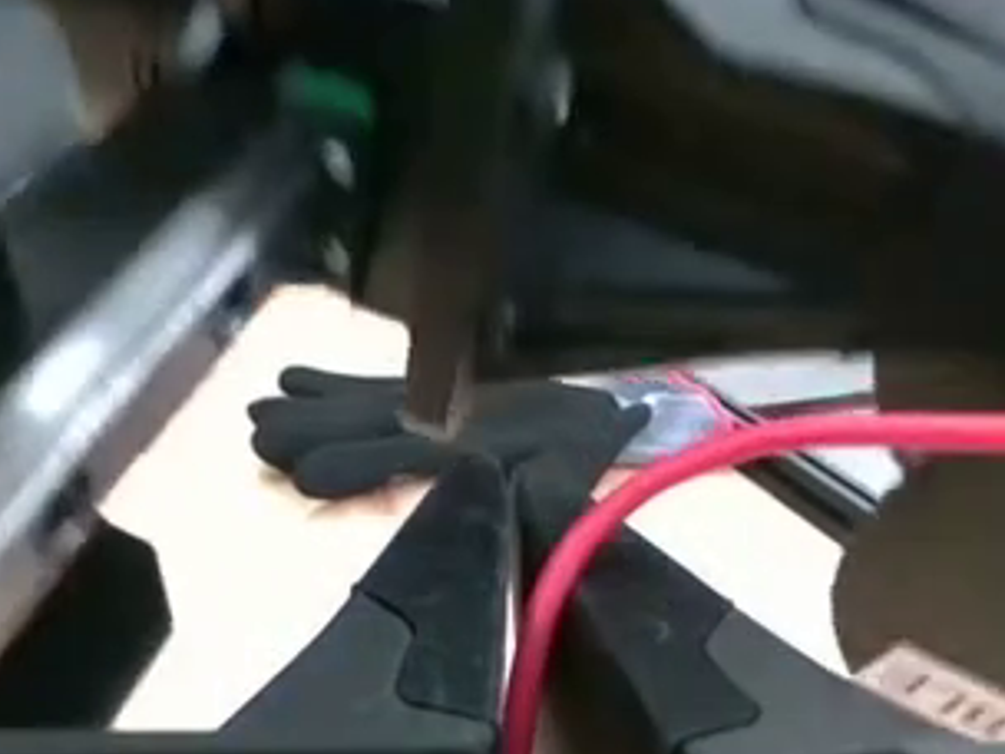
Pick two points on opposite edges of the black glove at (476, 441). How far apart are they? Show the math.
Real size ≈ 15.6 cm
Opposite edges: (255, 430), (615, 449)
Size in the image = √((615 - 255)² + (449 - 430)²) = 361 px
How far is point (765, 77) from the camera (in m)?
0.09
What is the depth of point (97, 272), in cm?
7.3
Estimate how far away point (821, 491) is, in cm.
45.9
